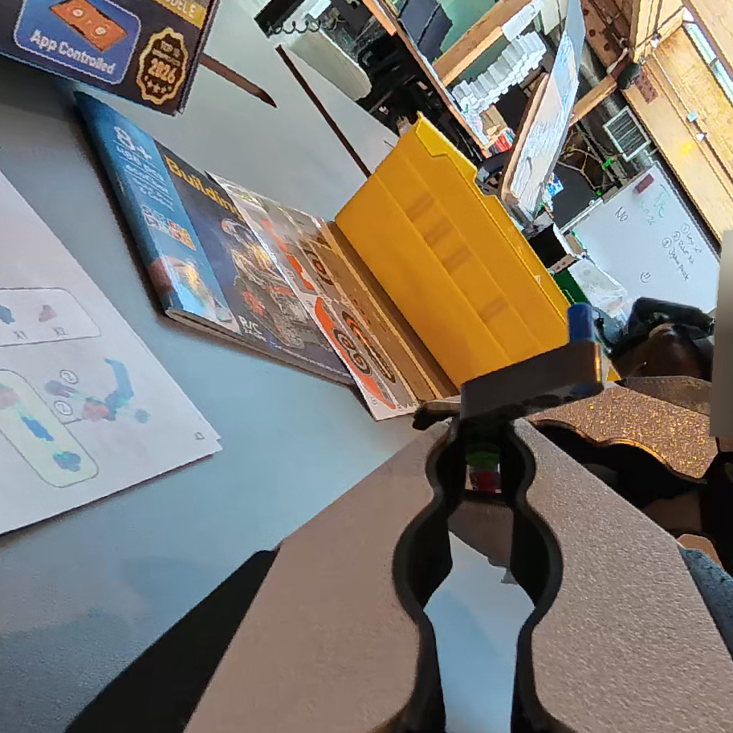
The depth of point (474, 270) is 50.7 cm.
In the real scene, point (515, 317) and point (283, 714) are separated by 45.4 cm, point to point.
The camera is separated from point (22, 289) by 22.2 cm.
